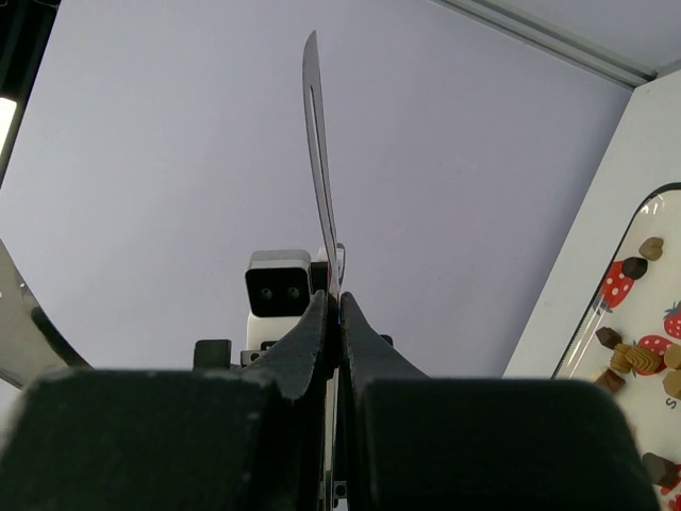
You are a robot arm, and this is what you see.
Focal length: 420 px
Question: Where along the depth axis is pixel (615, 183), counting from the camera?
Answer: 62.7 centimeters

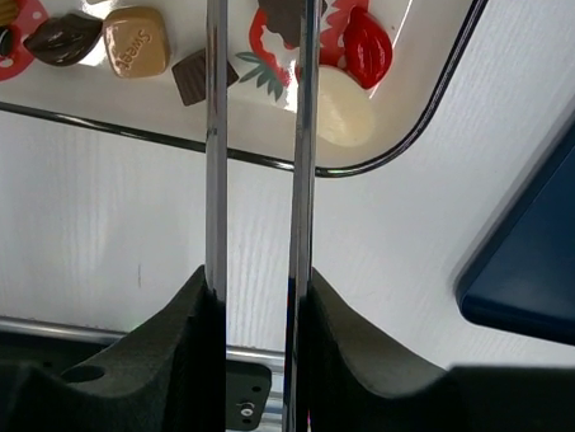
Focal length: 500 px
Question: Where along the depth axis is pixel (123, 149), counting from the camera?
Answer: 24.0 centimeters

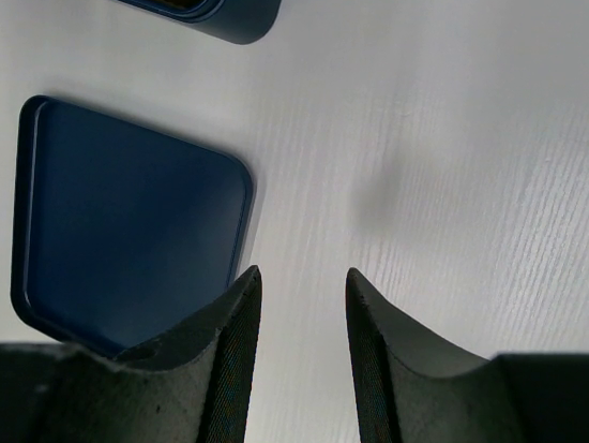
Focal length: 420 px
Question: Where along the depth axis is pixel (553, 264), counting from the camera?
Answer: 21.0 centimeters

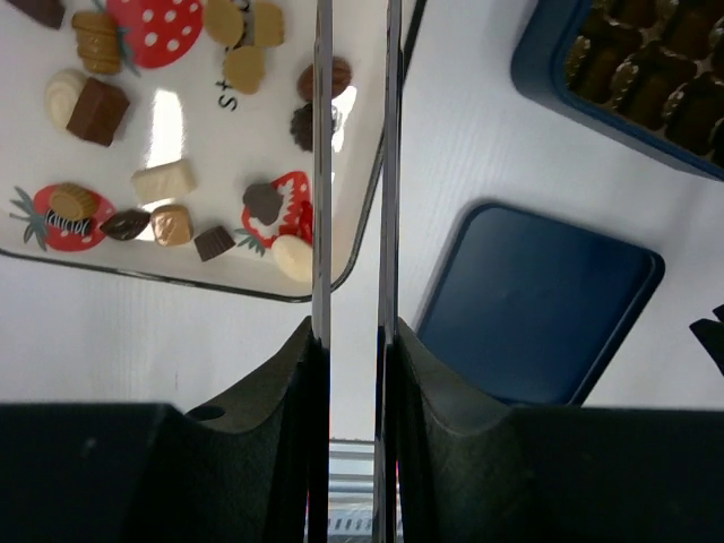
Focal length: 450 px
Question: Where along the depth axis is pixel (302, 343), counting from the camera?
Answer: 11.7 centimeters

